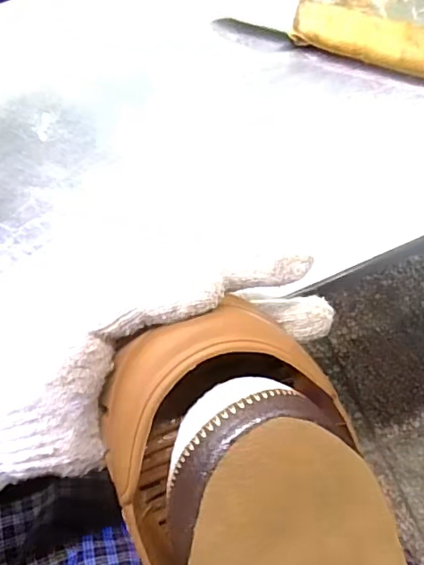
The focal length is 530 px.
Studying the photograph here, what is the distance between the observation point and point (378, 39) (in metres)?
0.32

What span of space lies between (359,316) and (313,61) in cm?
75.0

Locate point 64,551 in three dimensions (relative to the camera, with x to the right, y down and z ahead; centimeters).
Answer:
(-10.2, 18.8, 36.6)

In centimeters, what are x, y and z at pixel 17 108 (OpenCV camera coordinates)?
(-11.3, -10.1, 32.8)

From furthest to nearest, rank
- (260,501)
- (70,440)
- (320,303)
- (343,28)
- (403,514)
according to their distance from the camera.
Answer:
(403,514), (343,28), (320,303), (70,440), (260,501)

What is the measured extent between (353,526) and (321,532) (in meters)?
0.02

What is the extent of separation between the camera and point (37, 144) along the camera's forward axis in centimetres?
32.1

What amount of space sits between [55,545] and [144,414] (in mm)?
221

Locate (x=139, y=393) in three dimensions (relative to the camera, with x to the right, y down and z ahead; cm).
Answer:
(-2.9, 4.5, 21.7)

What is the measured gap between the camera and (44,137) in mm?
322

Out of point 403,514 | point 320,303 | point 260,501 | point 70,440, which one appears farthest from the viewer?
point 403,514

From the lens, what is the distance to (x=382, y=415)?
0.97 metres

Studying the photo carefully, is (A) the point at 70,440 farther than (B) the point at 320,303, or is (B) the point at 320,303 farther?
(B) the point at 320,303

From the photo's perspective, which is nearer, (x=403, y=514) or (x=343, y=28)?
(x=343, y=28)

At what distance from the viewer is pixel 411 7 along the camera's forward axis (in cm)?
33.7

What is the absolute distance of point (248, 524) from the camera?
0.20m

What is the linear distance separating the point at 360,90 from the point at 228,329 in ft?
0.62

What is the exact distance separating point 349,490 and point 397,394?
0.82 meters

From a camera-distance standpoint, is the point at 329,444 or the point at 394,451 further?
the point at 394,451

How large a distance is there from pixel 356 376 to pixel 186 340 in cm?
83.9

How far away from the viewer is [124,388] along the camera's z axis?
8.80 inches

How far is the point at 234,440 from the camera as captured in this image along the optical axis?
0.20 m

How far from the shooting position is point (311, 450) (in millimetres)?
212
